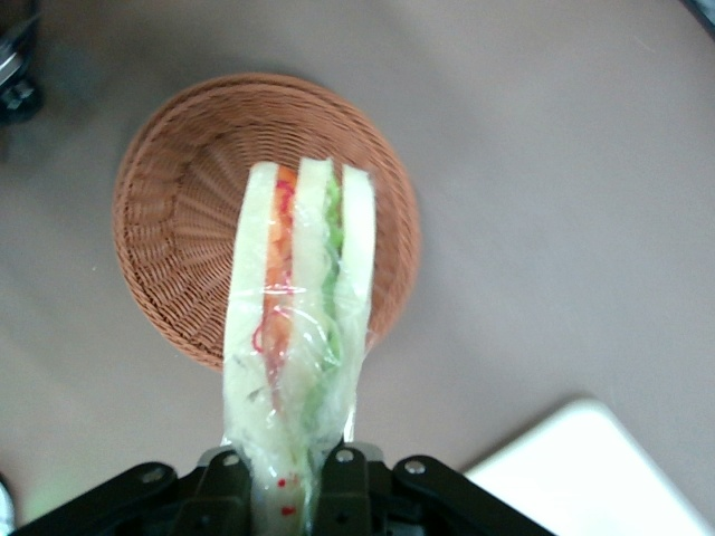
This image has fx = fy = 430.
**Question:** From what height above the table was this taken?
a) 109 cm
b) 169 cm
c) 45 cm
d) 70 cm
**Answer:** c)

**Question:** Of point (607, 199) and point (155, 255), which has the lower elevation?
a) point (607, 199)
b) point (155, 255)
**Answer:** a)

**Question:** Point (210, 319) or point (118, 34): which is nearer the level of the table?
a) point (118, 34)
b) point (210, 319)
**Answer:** a)

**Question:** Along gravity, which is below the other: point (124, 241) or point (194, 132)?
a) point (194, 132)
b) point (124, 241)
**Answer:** a)

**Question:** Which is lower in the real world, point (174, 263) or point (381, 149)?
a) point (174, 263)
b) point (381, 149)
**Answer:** a)

